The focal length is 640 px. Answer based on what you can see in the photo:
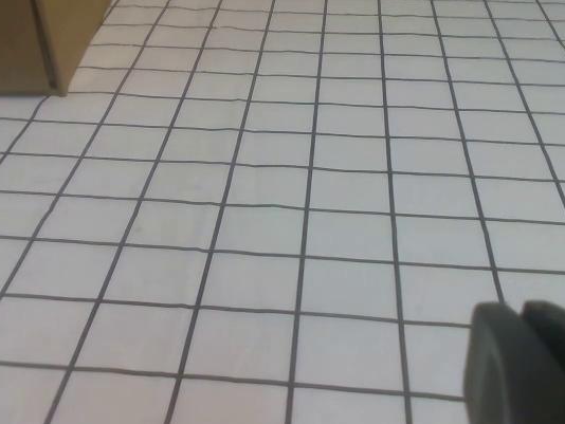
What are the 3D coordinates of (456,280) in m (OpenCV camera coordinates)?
(0.085, 0.034, 0.314)

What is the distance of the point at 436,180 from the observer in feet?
1.24

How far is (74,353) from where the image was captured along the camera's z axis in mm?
279

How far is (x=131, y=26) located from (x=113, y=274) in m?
0.30

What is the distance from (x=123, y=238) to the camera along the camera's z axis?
13.28 inches

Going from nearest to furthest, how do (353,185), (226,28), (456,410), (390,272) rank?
(456,410) → (390,272) → (353,185) → (226,28)

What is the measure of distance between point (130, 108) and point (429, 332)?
26.1 centimetres

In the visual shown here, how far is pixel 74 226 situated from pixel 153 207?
4.3 cm

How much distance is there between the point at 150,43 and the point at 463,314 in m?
0.35

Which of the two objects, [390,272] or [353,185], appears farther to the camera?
[353,185]

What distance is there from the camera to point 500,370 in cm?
9.5

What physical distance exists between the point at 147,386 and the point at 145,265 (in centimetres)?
7.3

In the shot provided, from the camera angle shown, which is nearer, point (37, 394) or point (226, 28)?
point (37, 394)

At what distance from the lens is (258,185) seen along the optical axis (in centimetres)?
37.4

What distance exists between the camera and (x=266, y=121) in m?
0.43

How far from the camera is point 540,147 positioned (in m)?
0.40

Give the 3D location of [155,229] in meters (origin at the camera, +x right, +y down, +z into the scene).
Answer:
(-0.069, 0.010, 0.343)

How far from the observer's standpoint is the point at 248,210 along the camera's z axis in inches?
14.00

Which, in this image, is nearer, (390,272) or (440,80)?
(390,272)

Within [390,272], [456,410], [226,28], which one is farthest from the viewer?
[226,28]

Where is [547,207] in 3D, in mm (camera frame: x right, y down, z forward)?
(146, -2, 357)

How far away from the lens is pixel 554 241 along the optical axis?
0.34 m

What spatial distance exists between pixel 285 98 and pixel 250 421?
25.8 centimetres
